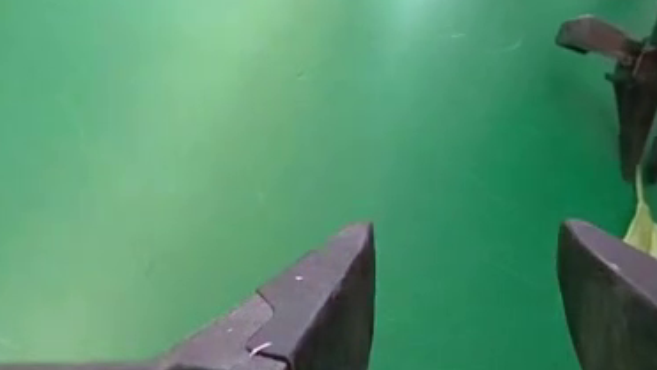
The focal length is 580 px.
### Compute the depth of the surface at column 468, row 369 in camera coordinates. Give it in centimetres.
30.0 cm

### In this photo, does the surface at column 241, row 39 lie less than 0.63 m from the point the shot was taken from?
yes

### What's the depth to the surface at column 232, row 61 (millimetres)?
359 mm

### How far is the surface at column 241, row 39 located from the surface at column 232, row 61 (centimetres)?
2.0 cm

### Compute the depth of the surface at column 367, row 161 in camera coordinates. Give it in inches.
13.8 in

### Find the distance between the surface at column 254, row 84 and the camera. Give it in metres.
0.355 m

